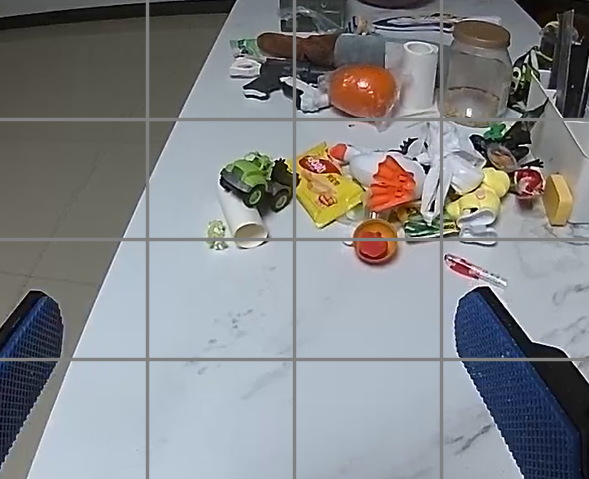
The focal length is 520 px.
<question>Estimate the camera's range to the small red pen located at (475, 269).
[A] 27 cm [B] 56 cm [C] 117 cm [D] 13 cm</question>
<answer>[B] 56 cm</answer>
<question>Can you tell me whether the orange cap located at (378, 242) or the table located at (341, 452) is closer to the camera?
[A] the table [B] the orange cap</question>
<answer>[A] the table</answer>
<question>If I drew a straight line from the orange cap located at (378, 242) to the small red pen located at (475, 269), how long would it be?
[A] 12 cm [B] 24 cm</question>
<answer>[A] 12 cm</answer>
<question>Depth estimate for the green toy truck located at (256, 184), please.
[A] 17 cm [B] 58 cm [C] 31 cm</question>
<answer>[B] 58 cm</answer>
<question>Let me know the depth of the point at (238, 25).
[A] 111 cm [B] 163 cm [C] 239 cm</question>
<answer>[A] 111 cm</answer>
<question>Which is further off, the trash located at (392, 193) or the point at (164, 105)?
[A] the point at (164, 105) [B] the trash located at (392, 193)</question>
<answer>[A] the point at (164, 105)</answer>
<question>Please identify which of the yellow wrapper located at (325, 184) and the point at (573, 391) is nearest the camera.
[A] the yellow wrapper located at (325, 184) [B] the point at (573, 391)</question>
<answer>[B] the point at (573, 391)</answer>
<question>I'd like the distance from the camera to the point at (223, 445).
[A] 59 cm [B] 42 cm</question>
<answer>[B] 42 cm</answer>
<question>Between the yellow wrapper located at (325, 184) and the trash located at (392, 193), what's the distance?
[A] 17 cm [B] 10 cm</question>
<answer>[B] 10 cm</answer>
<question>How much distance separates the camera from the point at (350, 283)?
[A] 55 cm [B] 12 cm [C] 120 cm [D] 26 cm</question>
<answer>[A] 55 cm</answer>
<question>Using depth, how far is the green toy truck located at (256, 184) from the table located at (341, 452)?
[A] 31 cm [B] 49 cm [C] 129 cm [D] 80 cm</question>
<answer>[A] 31 cm</answer>
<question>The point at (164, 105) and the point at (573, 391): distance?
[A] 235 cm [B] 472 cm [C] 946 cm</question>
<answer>[A] 235 cm</answer>
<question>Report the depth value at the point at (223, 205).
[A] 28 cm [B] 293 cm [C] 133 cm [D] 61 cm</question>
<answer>[D] 61 cm</answer>
